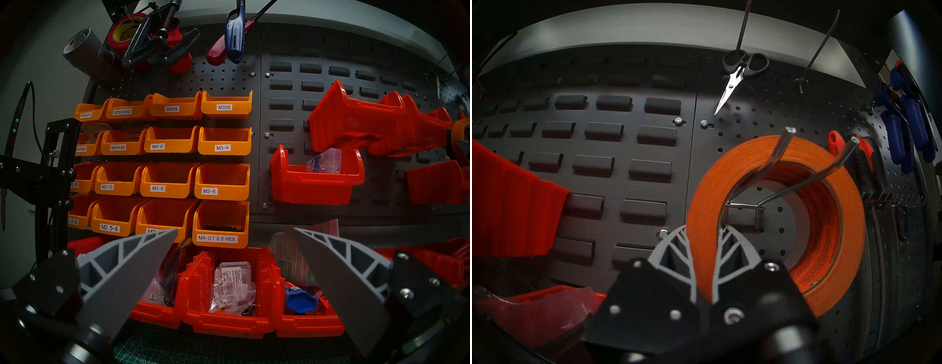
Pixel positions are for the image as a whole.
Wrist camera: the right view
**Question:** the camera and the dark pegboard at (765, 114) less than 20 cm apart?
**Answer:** nope

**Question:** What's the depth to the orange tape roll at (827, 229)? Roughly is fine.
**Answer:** approx. 11 cm

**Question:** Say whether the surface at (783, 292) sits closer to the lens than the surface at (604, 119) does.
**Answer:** yep

